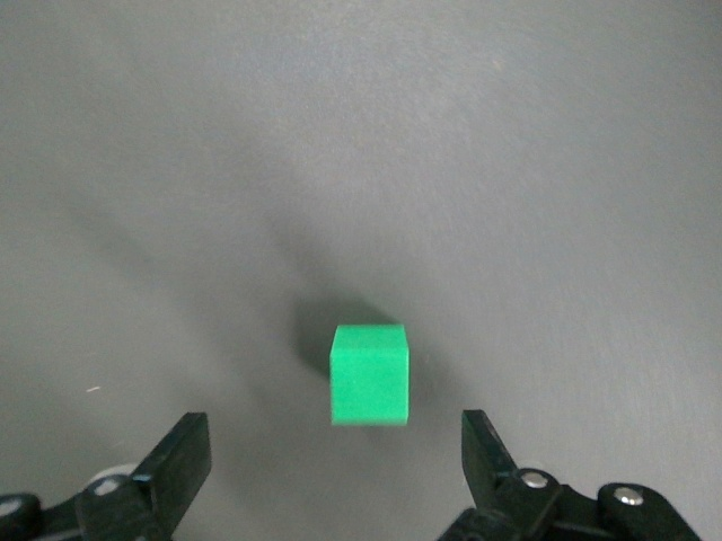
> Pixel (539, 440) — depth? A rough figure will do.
23 cm
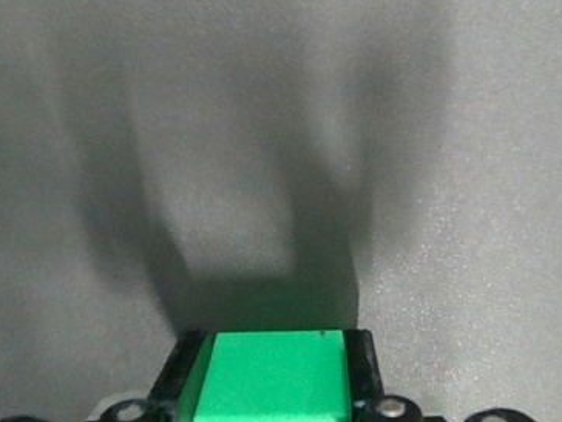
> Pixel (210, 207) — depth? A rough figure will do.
15 cm
